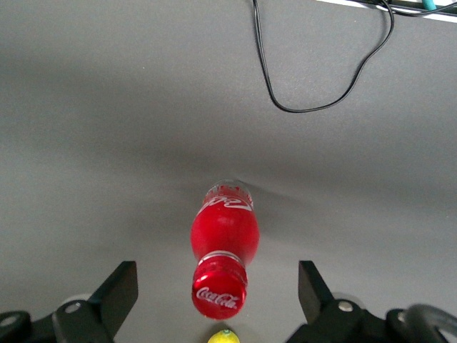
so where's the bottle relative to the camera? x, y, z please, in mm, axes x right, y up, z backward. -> (-5, -38, -174)
